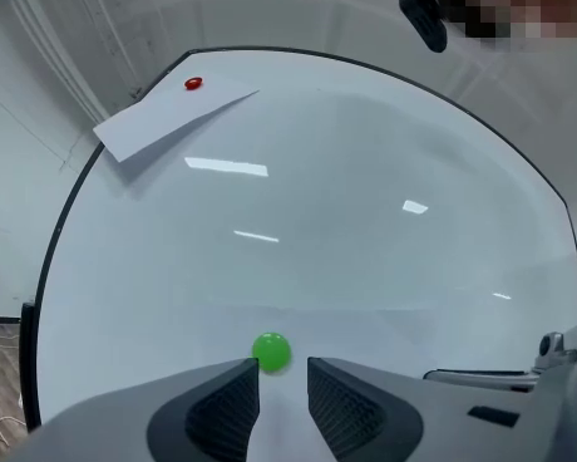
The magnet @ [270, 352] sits 123mm from the camera.
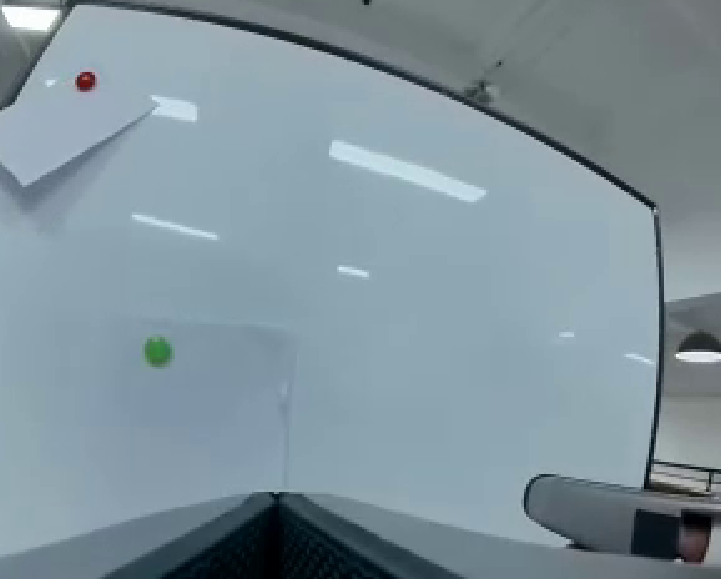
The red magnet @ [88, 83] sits 380mm from the camera.
